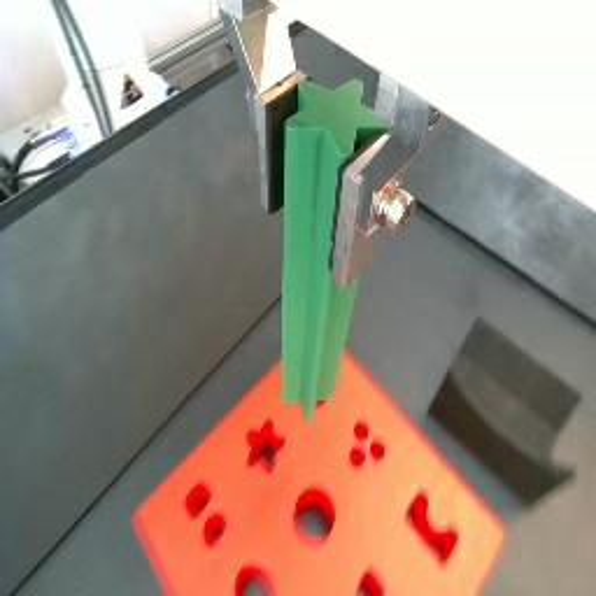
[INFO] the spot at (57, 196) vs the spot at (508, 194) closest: The spot at (57, 196)
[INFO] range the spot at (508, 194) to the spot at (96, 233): 525 mm
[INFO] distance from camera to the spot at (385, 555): 303 mm
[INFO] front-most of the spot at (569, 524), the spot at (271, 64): The spot at (271, 64)
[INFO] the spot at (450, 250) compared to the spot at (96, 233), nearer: The spot at (96, 233)
